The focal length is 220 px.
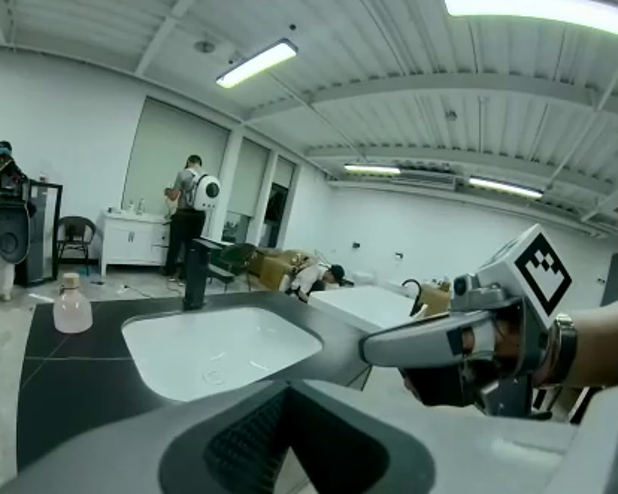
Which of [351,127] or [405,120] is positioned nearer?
[405,120]

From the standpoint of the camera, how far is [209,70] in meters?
2.40

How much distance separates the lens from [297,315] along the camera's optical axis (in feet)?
2.37

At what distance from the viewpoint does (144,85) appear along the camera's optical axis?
233.3 centimetres

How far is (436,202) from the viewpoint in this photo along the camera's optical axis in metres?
4.39

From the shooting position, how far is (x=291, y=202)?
16.241 ft

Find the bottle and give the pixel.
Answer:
(70, 308)

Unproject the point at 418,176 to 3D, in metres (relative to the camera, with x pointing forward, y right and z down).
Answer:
(4.288, 2.195, -1.419)

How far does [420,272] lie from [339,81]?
12.234 ft

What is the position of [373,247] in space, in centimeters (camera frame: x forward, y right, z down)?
(500.3, 145.5, -1.0)

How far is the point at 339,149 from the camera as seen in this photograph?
4.29 metres

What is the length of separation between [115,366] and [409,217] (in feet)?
16.72

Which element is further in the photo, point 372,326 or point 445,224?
point 445,224

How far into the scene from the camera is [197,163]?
8.692 feet

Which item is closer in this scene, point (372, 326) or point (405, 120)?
point (372, 326)

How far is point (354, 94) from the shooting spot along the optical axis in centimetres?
233.7

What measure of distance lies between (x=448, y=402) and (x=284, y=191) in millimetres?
5112

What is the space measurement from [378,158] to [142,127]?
3.83 metres
